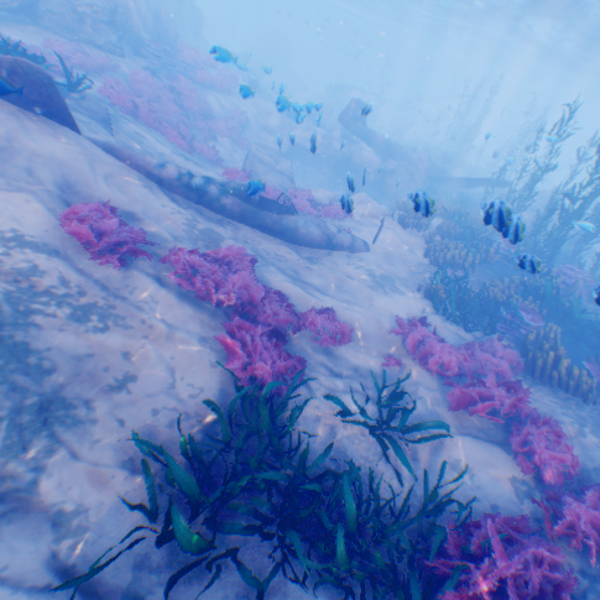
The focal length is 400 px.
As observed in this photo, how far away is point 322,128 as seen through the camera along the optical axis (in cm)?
2885

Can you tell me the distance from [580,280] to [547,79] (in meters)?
51.9

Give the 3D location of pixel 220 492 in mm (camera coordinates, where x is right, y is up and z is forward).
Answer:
(-872, -2152, 4798)

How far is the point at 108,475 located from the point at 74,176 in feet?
19.5

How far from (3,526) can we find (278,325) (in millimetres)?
4875

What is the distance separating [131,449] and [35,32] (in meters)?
18.8

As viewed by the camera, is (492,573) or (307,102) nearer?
(492,573)

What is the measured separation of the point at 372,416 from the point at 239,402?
2.37 metres

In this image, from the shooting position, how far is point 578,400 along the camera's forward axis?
28.3 ft

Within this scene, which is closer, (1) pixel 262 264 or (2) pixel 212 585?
(2) pixel 212 585

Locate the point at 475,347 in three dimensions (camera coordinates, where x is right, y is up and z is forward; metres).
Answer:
(4.10, -1.06, 9.05)

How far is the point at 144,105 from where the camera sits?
13997 millimetres

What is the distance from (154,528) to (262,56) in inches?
1876

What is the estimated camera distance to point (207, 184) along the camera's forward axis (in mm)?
10381

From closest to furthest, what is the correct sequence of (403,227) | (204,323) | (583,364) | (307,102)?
(204,323)
(583,364)
(307,102)
(403,227)

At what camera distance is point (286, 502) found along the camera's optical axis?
17.1 feet

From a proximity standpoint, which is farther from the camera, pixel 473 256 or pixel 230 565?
pixel 473 256

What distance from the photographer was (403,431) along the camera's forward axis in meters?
6.94

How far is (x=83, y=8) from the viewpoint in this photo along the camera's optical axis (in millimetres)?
16296

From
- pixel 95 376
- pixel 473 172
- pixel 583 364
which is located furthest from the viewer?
pixel 473 172

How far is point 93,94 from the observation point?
1284cm

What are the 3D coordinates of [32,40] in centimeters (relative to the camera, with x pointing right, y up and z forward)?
(-1038, 1019, 1530)

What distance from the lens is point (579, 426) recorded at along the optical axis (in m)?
7.63
